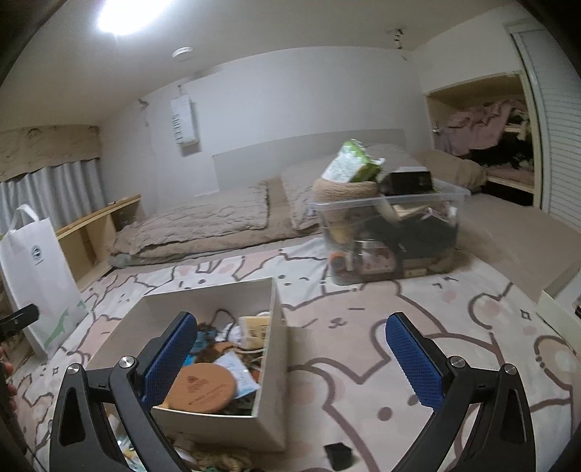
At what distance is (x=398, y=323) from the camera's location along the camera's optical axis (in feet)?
0.303

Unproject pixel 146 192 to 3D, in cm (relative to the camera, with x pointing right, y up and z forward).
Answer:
(-95.3, 37.1, 119.8)

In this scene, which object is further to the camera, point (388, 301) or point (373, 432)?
point (388, 301)

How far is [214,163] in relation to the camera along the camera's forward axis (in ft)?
3.828

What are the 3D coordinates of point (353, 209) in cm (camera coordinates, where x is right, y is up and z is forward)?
(12.7, 8.4, 45.2)

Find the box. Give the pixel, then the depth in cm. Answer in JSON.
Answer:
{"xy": [274, 378], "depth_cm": 23.7}

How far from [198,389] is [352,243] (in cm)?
41.8

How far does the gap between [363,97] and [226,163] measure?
902mm

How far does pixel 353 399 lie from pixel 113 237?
1.265 meters

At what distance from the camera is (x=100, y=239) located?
0.915 meters

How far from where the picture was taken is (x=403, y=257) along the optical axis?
46.4cm

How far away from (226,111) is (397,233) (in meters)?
1.129

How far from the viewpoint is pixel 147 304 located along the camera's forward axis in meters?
0.410

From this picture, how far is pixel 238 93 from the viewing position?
39.74 inches

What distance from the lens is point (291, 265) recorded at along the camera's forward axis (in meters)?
0.650

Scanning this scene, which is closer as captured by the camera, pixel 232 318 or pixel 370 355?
pixel 370 355

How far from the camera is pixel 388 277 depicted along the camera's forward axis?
488 millimetres

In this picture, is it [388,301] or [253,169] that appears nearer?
[388,301]
